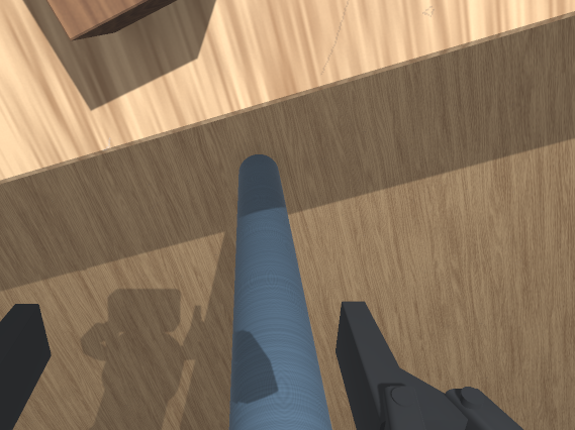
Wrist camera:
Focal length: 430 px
### The spot at (474, 20) — how far ahead of the fingertips along the approach axis?
[1] 66mm [2] 37mm
1

### Give me the side offset to the spot at (474, 20), measured from the fingertips.
[1] left 100mm [2] right 100mm
2

### In the eye-in-hand camera, how far vertically is the spot at (474, 20) from the gripper's approach line?
[1] down 81mm [2] up 81mm
2

